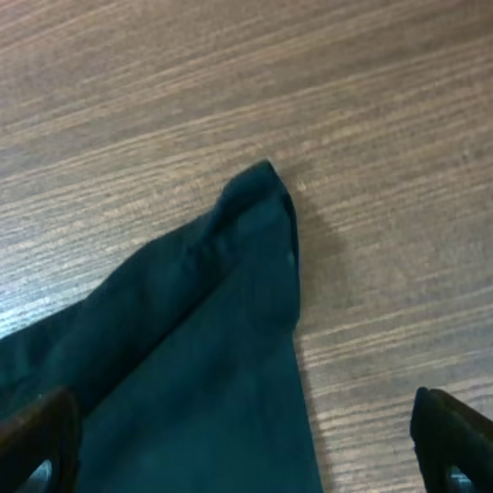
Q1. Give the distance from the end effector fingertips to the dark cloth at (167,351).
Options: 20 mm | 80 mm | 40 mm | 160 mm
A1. 80 mm

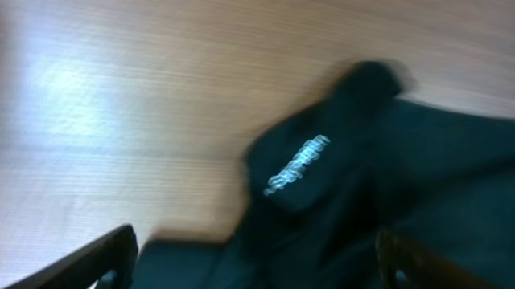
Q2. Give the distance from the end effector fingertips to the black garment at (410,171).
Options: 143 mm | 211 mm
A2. 211 mm

